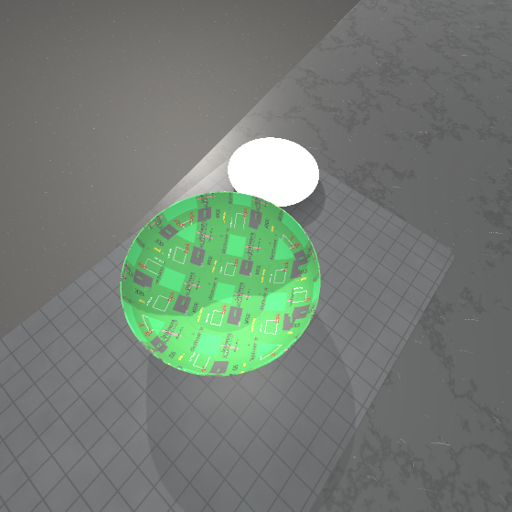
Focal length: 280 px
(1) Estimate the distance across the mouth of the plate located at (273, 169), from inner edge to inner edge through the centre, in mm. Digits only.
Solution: 150
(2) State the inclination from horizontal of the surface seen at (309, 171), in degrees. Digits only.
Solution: 33
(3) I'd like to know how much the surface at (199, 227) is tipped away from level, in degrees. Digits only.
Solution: 46
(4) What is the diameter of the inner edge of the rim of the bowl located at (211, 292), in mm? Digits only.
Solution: 226
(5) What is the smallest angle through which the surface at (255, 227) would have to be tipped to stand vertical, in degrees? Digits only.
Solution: 43
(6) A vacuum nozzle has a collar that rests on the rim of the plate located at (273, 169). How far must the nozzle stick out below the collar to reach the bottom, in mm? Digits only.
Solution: 16
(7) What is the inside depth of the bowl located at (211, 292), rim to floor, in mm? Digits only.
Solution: 74
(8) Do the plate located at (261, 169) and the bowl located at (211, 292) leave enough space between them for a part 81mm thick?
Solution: No.
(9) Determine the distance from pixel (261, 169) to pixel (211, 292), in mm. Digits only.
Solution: 239
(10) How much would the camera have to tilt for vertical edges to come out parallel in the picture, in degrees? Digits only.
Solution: 63
